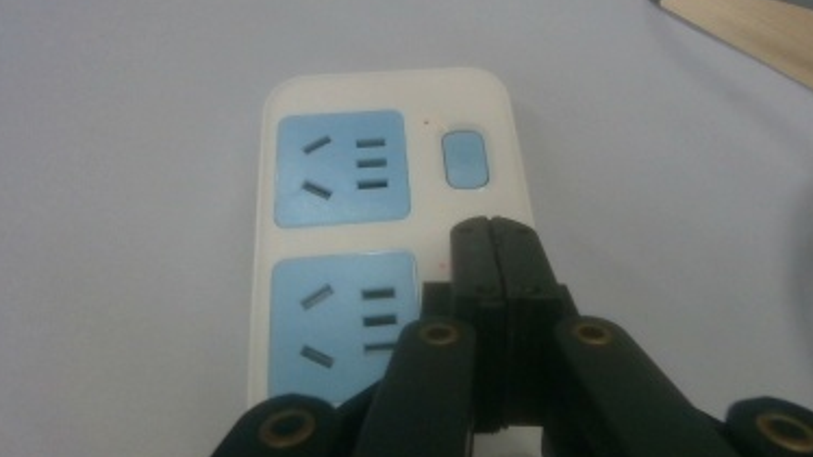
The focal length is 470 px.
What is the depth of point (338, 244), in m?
0.117
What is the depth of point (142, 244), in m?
0.145
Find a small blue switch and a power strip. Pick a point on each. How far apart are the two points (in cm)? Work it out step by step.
Small blue switch: pixel (461, 144), depth ≈ 13.0 cm
Power strip: pixel (392, 162), depth ≈ 12.7 cm
Difference across the image ≈ 1.9 cm
Depth difference = 13.0 - 12.7 = 0.3 cm
Distance = sqrt(difference across the image^2 + depth difference^2) = sqrt(1.9^2 + 0.3^2) = 1.9 cm
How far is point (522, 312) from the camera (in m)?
0.076
